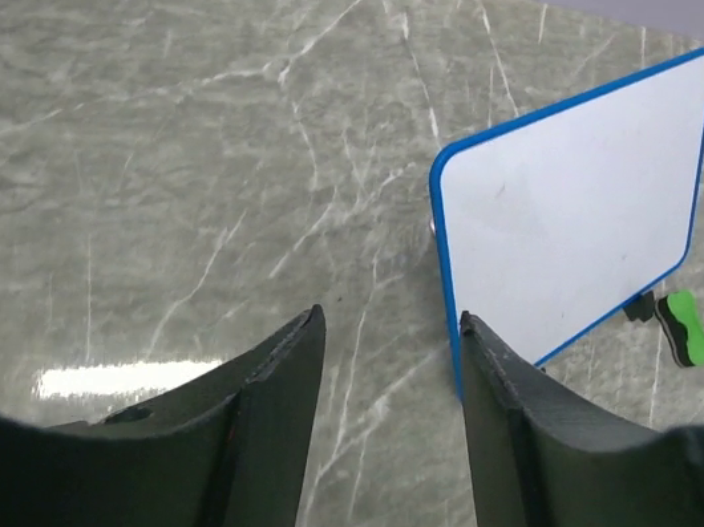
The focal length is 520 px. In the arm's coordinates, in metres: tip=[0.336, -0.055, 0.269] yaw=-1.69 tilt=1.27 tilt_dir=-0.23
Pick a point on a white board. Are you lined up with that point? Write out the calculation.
White board: pixel (565, 205)
Spot straight below the gripper: (279, 405)
Error right in the image: about 0.171 m
Error up in the image: about 0.135 m
Image right, in the arm's axes = (cos(yaw), sin(yaw)) = (cos(-1.69), sin(-1.69)) = (-0.119, -0.993)
Image up, in the arm's axes = (-sin(yaw), cos(yaw)) = (0.993, -0.119)
Move = error right * image right + error up * image up = 0.171 * (-0.119, -0.993) + 0.135 * (0.993, -0.119) = (0.114, -0.186) m
New position = tip + move = (0.336, -0.055) + (0.114, -0.186) = (0.450, -0.241) m
Length of the move = sqrt(0.114^2 + (-0.186)^2) = 0.218 m
Lined up (within 0.02 m)? 0.218 >= 0.02, so no
